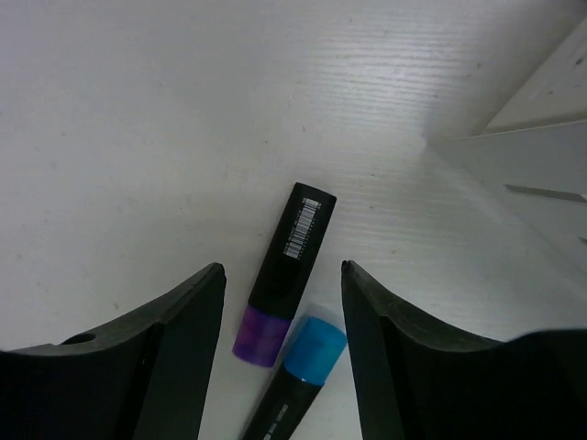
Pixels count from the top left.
Question: Range to pixel <475, 414> (metres)? Just the number.
Answer: 0.045

Question: So how far away from us is pixel <270, 412> in this picture (metres)? Just the number.
Answer: 0.209

Question: distance from camera to the barcode label @ <302, 225> (metres)? Just the number.
Answer: 0.191

Question: What's the camera's distance to pixel <426, 227> (metres)? Just the number.
Answer: 0.199

Question: Taking 0.1m as the threshold, is pixel <168, 184> beyond it from the camera?
Answer: Yes.

Question: What's the length of the vector from the barcode label @ <302, 225> to pixel <394, 54> (metres)? Just the number.
Answer: 0.099

